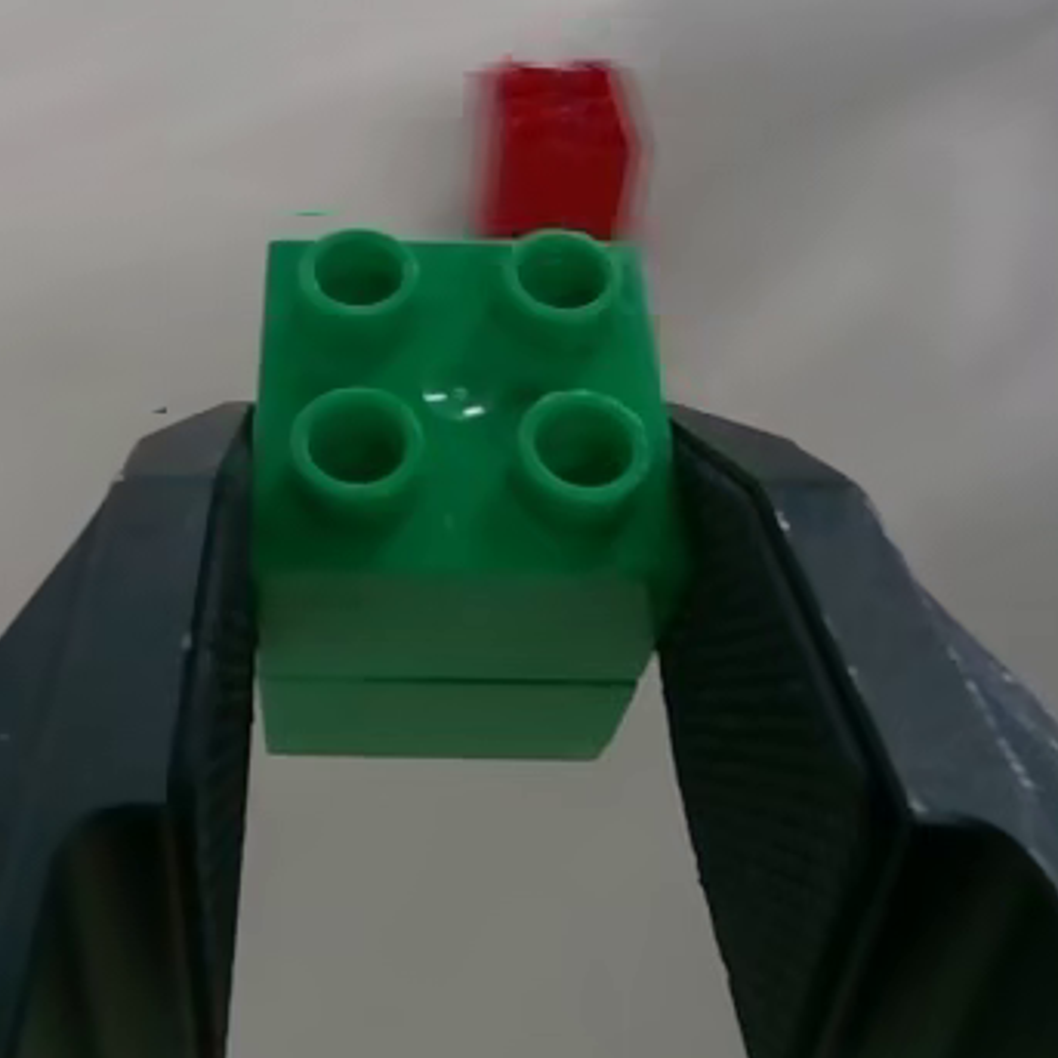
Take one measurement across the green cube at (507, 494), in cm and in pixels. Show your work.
Actual span ≈ 3.0 cm
Endpoints: (254, 491), (664, 497)
Apparent span = sqrt((664 - 254)^2 + (497 - 491)^2) = 410 px
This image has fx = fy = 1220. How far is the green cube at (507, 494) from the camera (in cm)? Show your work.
Distance = focal length * actual span / apparent span = 1220 * 3.0 / 410 = 8.9 cm
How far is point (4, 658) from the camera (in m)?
0.066
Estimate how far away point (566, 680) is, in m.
0.099
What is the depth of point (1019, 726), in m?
0.063
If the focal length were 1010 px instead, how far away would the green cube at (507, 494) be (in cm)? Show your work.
Distance = focal length * actual span / apparent span = 1010 * 3.0 / 410 = 7.4 cm
